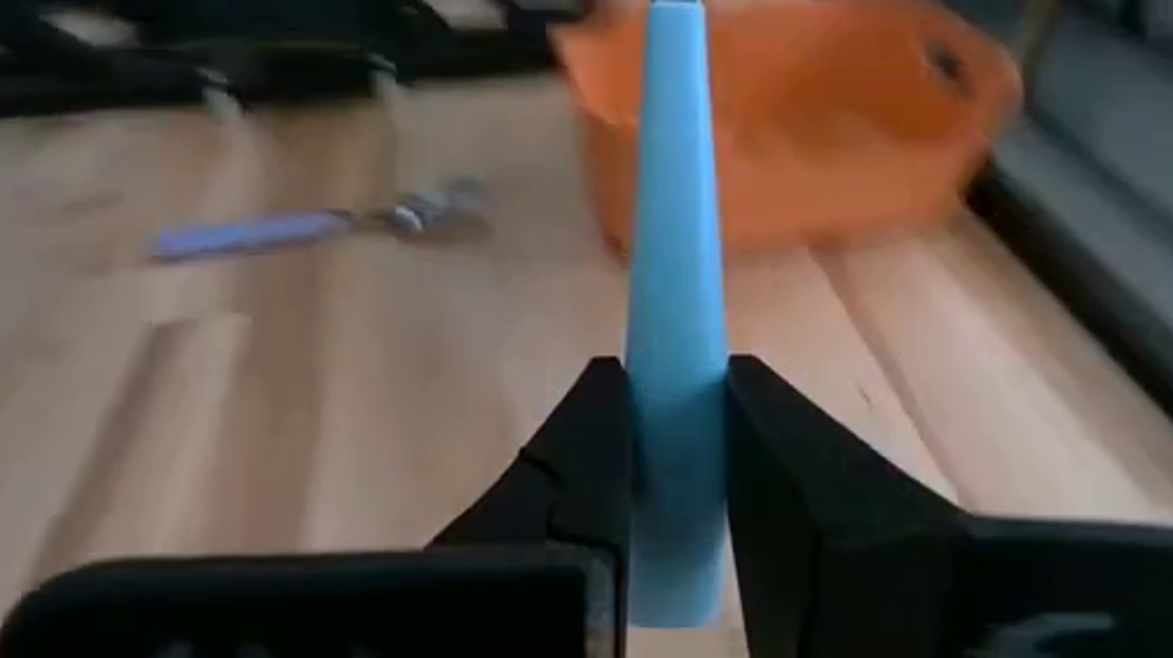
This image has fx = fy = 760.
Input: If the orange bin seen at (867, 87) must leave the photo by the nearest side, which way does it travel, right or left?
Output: Right.
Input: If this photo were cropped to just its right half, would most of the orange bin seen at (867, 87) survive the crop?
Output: Yes.
